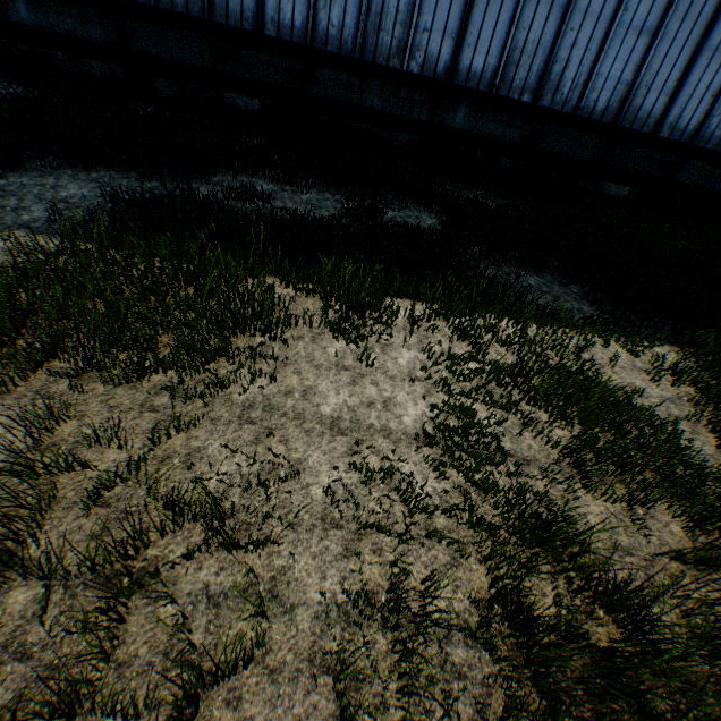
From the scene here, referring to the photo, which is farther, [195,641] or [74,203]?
[74,203]

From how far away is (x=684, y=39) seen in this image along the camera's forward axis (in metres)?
10.8

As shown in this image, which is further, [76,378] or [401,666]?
[76,378]

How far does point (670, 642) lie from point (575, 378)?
3.11 metres

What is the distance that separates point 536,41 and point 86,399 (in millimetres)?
14599

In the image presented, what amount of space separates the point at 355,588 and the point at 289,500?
0.94 metres

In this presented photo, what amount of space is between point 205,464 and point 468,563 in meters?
2.64

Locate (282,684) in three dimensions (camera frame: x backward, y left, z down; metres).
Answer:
(-2.52, 0.54, 2.24)

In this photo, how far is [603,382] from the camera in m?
5.16

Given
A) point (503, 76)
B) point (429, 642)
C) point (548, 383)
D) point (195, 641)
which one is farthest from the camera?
point (503, 76)

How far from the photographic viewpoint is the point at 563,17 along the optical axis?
34.5 feet

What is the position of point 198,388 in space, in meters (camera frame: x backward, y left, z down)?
(-4.11, 1.83, 0.31)

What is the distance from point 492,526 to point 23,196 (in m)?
8.66

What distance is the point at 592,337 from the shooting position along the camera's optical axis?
5899 millimetres

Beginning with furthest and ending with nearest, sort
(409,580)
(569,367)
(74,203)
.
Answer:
(74,203) > (569,367) > (409,580)

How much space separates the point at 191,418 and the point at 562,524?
3.85 meters

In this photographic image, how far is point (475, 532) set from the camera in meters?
3.48

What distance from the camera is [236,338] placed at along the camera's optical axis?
477cm

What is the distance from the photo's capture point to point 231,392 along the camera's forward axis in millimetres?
4150

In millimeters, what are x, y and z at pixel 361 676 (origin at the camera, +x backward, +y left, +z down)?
(-2630, -5, 2283)

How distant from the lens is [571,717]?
2.65 meters

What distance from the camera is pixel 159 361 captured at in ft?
13.6

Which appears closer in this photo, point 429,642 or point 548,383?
point 429,642
